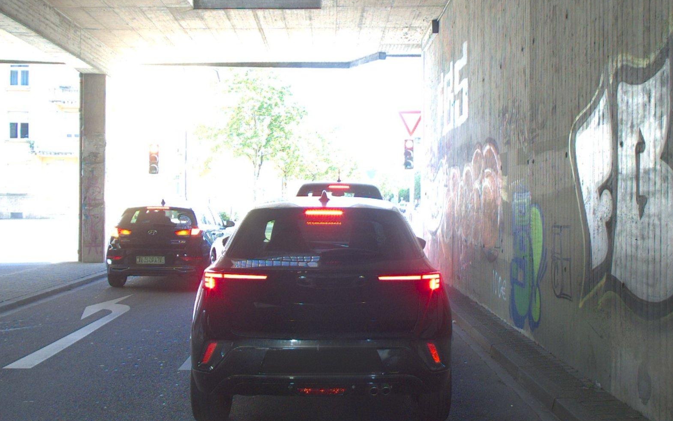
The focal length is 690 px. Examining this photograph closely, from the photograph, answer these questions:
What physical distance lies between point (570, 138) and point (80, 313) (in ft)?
21.7

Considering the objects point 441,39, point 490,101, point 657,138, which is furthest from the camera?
point 441,39

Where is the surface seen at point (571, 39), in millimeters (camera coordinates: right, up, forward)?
(2152, 1496, 6260)

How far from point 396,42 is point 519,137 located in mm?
7972

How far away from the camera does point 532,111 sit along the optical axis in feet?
24.0

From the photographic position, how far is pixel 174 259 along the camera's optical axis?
1166 centimetres

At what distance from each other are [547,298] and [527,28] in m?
2.85

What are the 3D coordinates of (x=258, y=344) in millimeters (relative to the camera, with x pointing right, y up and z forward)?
(-499, -811, 4419)

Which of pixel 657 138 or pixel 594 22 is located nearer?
pixel 657 138

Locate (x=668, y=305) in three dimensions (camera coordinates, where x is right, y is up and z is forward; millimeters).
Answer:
(2175, -593, 4475)

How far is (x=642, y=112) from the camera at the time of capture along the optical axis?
483cm

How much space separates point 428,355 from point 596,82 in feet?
9.15

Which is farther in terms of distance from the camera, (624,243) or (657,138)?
(624,243)

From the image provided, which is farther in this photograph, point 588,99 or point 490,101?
point 490,101

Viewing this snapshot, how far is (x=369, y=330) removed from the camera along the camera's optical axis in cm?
431

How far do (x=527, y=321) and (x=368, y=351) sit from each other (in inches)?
159

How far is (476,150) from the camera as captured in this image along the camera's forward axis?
10270 mm

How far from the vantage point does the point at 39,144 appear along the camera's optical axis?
47455 mm

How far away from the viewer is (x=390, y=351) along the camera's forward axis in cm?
430

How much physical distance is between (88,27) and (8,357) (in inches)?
340

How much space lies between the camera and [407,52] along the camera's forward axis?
16494mm

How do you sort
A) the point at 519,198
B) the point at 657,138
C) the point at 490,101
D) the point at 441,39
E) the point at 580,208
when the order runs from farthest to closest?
the point at 441,39
the point at 490,101
the point at 519,198
the point at 580,208
the point at 657,138

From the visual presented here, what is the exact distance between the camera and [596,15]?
568 centimetres
